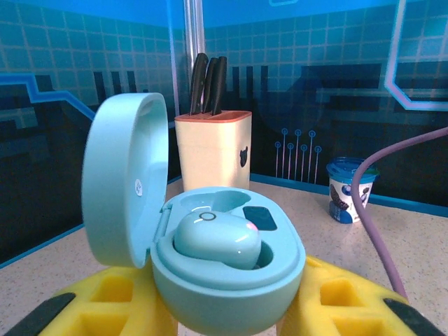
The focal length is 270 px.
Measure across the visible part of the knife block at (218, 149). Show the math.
Physical size ≈ 14.7 cm
Edge pixels: (179, 151), (250, 149)
Size in the image = √((250 - 179)² + (151 - 149)²) = 71 px
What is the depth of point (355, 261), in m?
0.420
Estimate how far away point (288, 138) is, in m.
0.737
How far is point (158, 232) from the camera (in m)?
0.072
